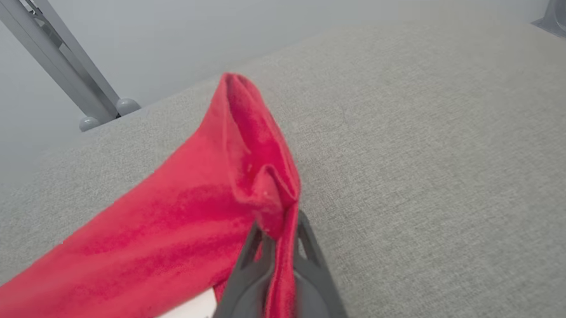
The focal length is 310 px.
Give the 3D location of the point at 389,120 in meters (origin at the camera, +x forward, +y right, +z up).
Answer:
(0.205, 0.068, 0.024)

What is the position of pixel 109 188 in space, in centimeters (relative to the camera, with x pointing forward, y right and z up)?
(21.9, -12.4, -2.1)

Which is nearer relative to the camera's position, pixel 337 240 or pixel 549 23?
pixel 337 240

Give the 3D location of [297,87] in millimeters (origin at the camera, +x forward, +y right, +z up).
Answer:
(255, 11, 55)

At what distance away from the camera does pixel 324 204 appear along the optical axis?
16.9 centimetres

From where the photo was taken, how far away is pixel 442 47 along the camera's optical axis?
0.823 feet

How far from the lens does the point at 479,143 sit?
178 mm

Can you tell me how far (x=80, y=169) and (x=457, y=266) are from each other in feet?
0.89

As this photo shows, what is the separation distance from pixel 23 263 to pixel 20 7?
443mm

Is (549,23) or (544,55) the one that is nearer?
(544,55)

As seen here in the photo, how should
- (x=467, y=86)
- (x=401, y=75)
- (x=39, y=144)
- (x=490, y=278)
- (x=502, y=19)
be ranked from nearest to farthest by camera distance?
(x=490, y=278) → (x=467, y=86) → (x=401, y=75) → (x=502, y=19) → (x=39, y=144)

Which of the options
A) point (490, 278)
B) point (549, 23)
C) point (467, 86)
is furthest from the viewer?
point (549, 23)

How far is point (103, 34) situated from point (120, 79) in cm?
7.7

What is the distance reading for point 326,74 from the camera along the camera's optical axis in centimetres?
25.9

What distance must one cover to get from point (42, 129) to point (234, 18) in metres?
0.40

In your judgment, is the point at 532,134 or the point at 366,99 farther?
the point at 366,99

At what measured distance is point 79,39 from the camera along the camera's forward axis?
1.655 feet

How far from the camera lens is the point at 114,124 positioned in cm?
29.7

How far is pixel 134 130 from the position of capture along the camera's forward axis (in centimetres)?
27.5

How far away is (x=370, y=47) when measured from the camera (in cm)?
27.4

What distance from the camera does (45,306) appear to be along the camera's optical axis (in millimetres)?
126

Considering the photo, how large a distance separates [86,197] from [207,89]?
13.9 centimetres
